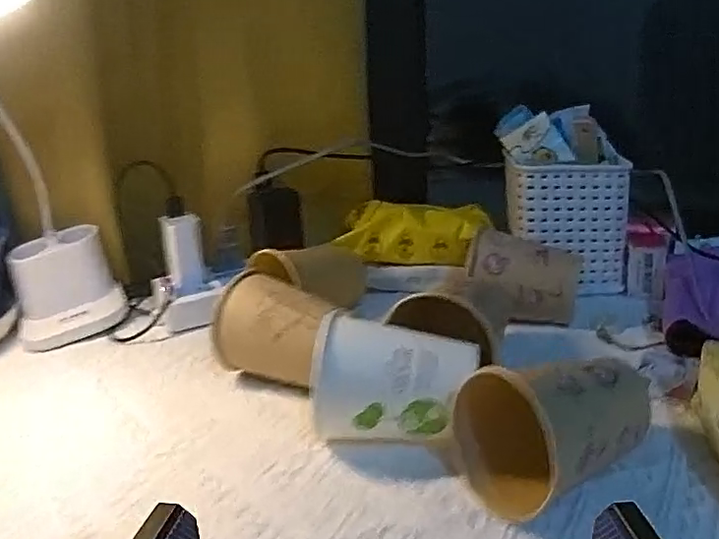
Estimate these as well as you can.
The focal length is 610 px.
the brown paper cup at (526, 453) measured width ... 0.057m
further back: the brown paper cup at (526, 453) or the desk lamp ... the desk lamp
